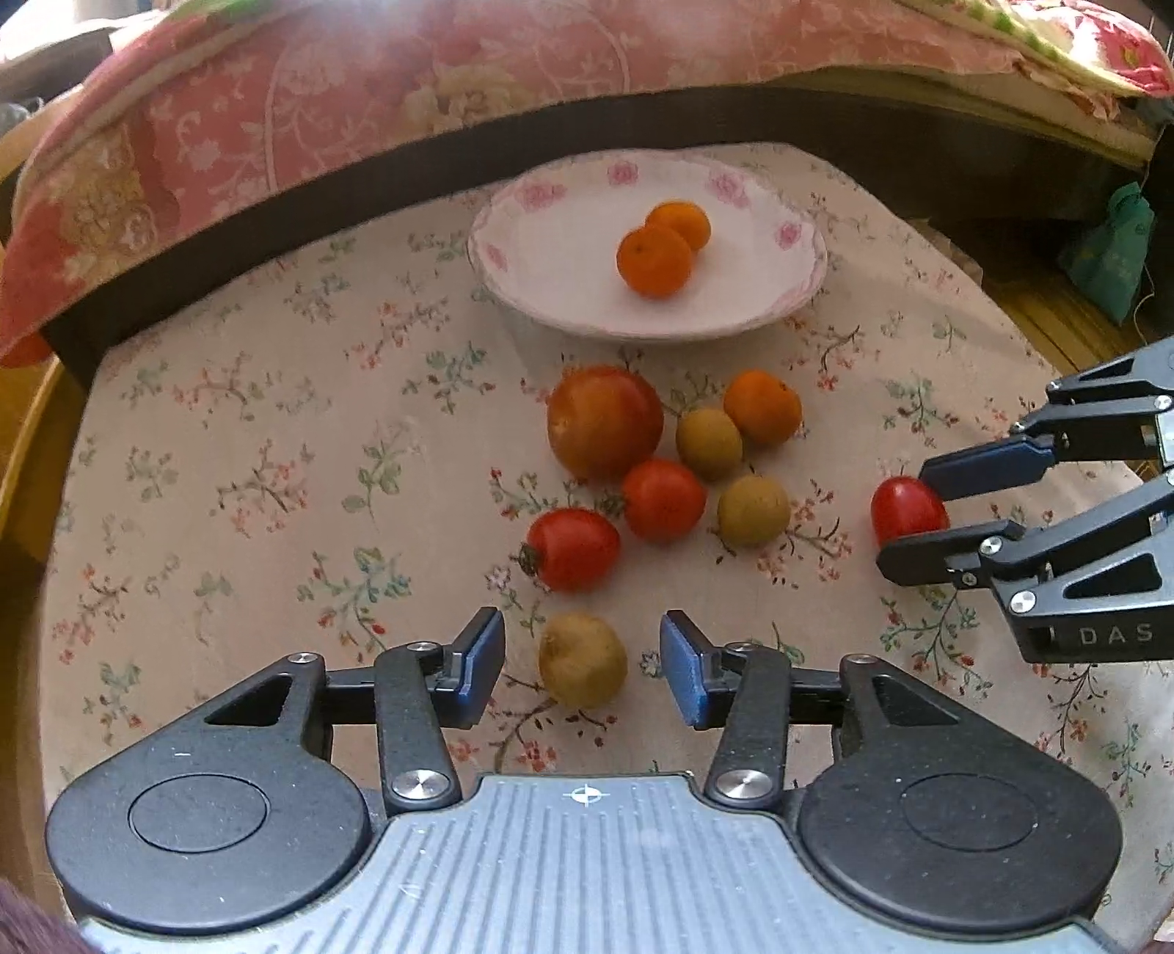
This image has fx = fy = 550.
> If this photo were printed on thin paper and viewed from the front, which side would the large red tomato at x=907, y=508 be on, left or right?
Right.
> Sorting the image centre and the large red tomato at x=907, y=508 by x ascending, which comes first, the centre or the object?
The centre.
